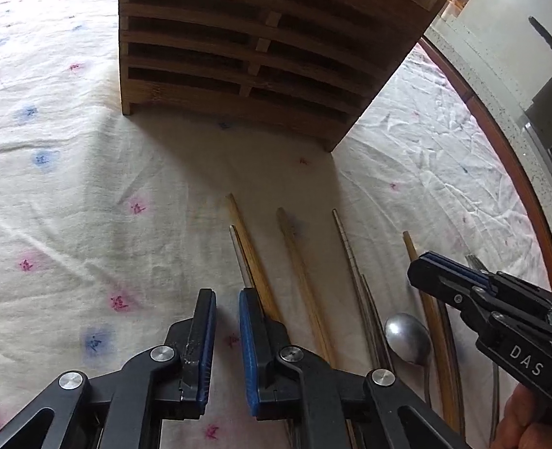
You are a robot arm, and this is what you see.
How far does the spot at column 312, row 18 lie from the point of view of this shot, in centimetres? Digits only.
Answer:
11.4
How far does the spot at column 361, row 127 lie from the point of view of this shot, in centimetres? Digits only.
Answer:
23.2
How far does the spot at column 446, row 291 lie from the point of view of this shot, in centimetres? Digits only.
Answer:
15.3
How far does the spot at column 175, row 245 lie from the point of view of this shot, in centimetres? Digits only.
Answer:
13.0
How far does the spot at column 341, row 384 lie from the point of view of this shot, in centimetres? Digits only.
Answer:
7.3
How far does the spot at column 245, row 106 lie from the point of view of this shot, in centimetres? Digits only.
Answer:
16.3
